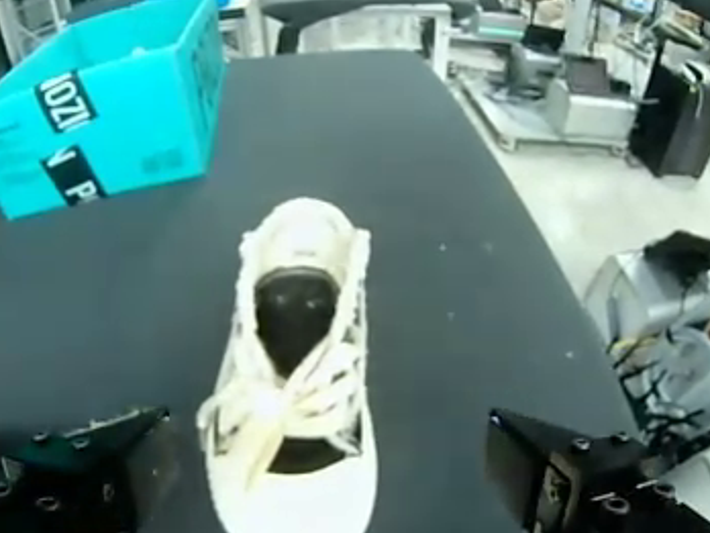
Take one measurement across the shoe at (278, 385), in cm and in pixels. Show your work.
Real size ≈ 6.9 cm
Opposite edges: (217, 388), (364, 382)
Size in the image = √((364 - 217)² + (388 - 382)²) = 147 px
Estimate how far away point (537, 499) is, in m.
0.072
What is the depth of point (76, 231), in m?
0.421
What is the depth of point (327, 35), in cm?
264.0
